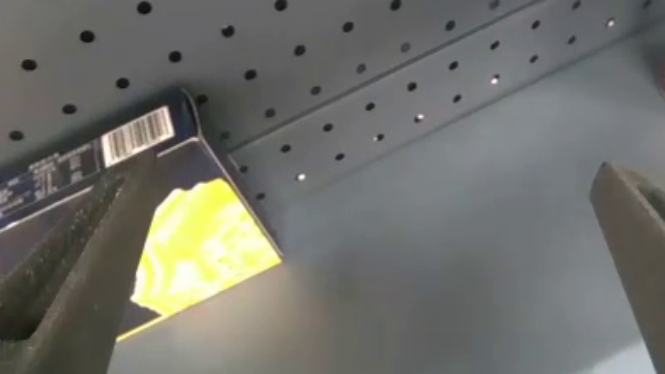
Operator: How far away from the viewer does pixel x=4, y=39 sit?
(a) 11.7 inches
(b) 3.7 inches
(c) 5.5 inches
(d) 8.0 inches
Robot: (d)
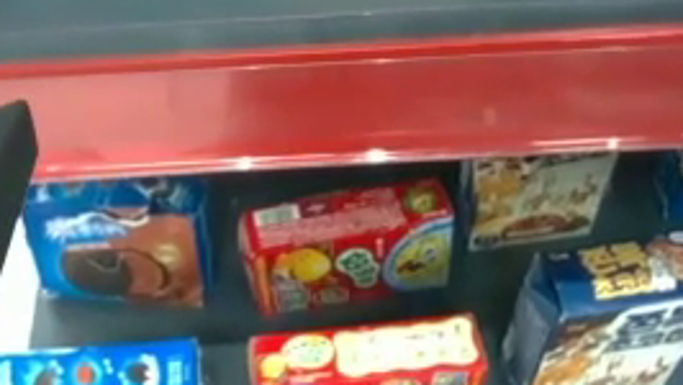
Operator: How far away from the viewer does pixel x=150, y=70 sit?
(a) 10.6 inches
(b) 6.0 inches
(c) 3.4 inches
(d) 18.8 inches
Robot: (a)
